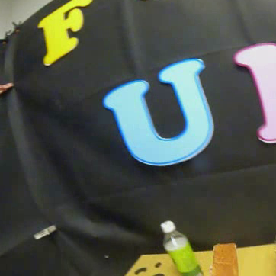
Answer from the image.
(1) Depth comparison between the green bottle located at (182,252) and the surface at (86,87): which is farther?
(A) the surface at (86,87) (B) the green bottle located at (182,252)
Solution: A
(2) How far off is the surface at (174,32) from whoever took this picture?
(A) 318.5 cm (B) 30.7 cm (C) 146.0 cm (D) 66.9 cm
Solution: D
(3) Please tell me the depth of the surface at (71,213) as seen from the camera.
(A) 94.9 cm (B) 24.0 cm (C) 60.0 cm (D) 37.9 cm
Solution: A
